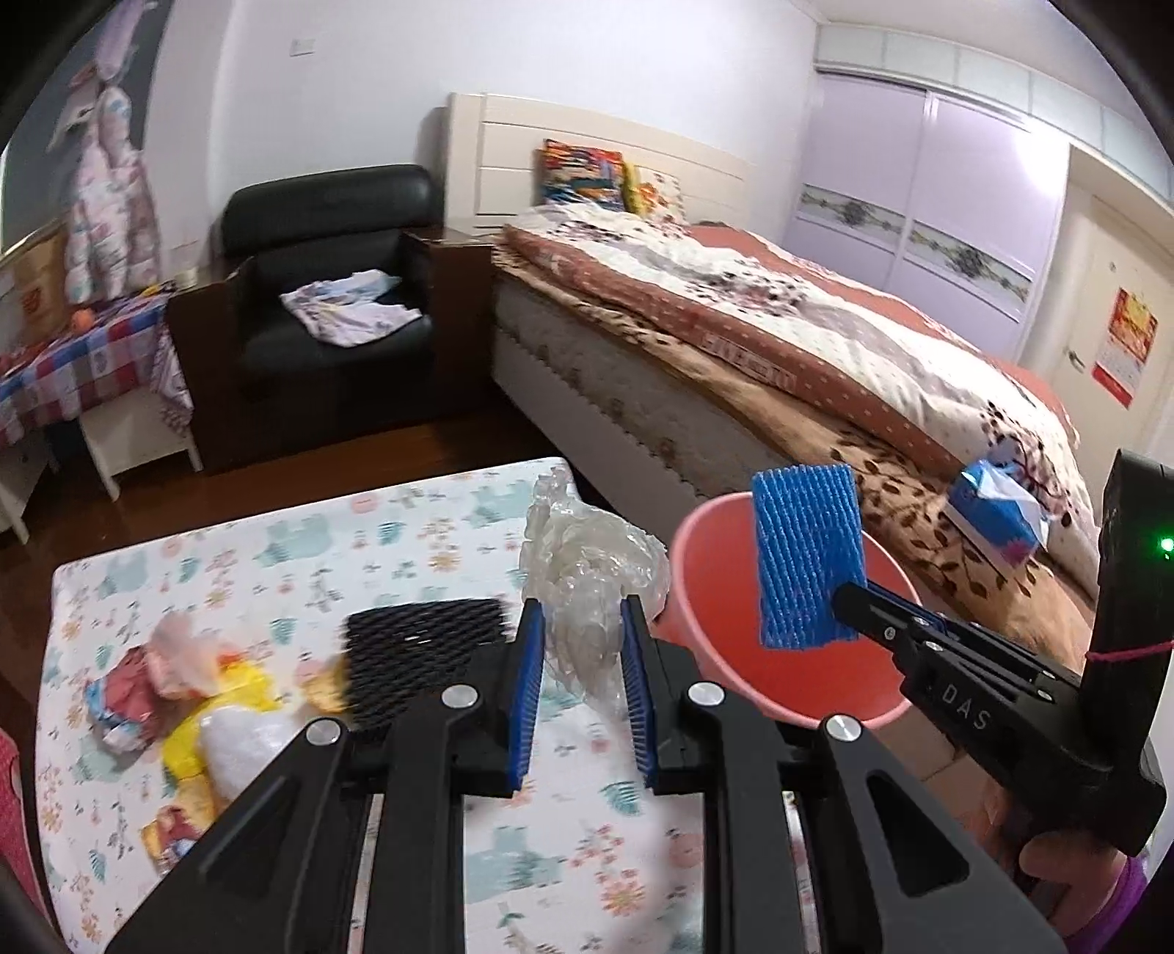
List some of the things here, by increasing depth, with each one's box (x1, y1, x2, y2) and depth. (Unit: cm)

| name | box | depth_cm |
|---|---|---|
| crumpled plastic wrapper | [519, 467, 670, 716] | 14.4 |
| crumpled plastic wrapper | [294, 654, 347, 715] | 20.4 |
| black textured pad | [346, 600, 506, 731] | 22.0 |
| pink plastic basin | [654, 492, 920, 730] | 41.9 |
| bed | [446, 94, 1093, 669] | 78.0 |
| black leather armchair | [167, 165, 492, 470] | 91.2 |
| white crumpled clothing | [281, 269, 422, 347] | 99.0 |
| colorful pillow | [542, 139, 625, 212] | 143.5 |
| colorful pillow | [624, 163, 687, 225] | 164.9 |

